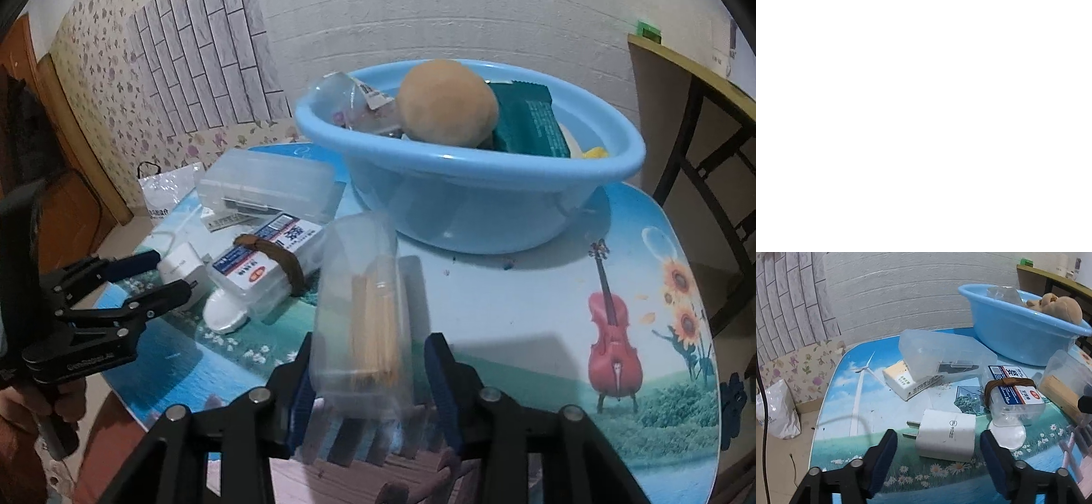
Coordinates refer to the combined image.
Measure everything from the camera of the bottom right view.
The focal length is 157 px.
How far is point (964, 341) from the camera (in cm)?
19.2
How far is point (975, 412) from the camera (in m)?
0.163
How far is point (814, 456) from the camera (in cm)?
12.1
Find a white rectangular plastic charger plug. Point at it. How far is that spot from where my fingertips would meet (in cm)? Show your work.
Where the fingertips would meet: at (938, 432), depth ≈ 13.1 cm
White rectangular plastic charger plug: at (946, 435), depth ≈ 11.6 cm
Forward = object depth - fingertip depth = 11.6 - 13.1 = -1.5 cm
Right of the fingertips ≈ 0.7 cm
Down from the fingertips ≈ -0.1 cm
Straight-line distance = sqrt(forward^2 + right^2 + down^2) = sqrt((-1.5)^2 + 0.7^2 + (-0.1)^2) = 1.7 cm
